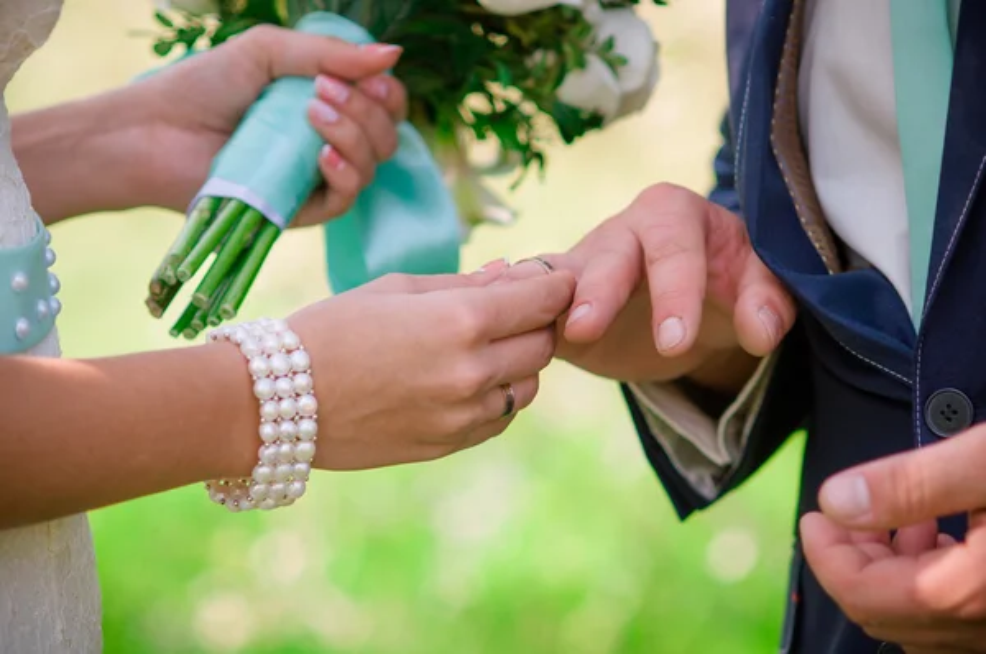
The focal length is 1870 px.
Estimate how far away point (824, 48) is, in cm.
70.6
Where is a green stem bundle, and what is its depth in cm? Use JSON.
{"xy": [225, 270], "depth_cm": 75.7}
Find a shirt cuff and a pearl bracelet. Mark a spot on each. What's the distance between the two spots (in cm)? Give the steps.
Shirt cuff: pixel (702, 431), depth ≈ 77.3 cm
Pearl bracelet: pixel (275, 418), depth ≈ 64.3 cm
Gap across the image ≈ 16.2 cm
Depth gap = 77.3 - 64.3 = 13.0 cm
Distance = √(gap across the image² + depth gap²) = √(16.2² + 13.0²) = 20.8 cm
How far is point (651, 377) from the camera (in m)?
0.771
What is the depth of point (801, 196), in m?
0.715
